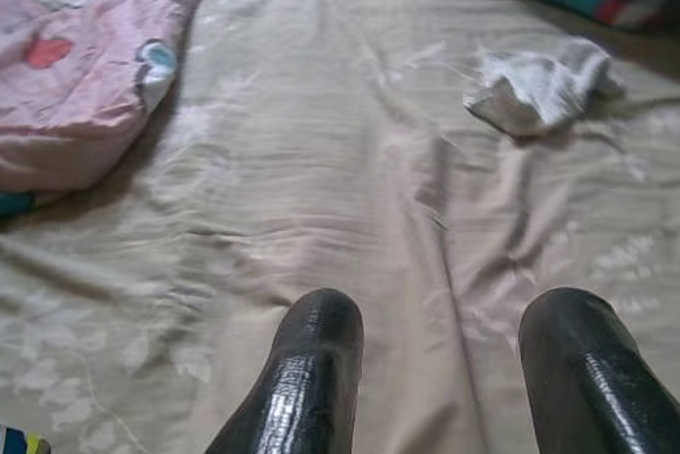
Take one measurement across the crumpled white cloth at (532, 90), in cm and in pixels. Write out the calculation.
Physical span ≈ 16.6 cm
Opposite edges: (466, 105), (608, 74)
Apparent span = √((608 - 466)² + (105 - 74)²) = 145 px
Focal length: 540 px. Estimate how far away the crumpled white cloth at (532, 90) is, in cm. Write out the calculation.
Depth = focal length × physical span / apparent span = 540 × 16.6 / 145 = 61.8 cm
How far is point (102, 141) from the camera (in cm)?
48.5
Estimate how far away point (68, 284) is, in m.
0.424
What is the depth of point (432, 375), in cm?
36.7
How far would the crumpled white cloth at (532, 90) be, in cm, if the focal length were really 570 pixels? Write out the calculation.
Depth = focal length × physical span / apparent span = 570 × 16.6 / 145 = 65.3 cm
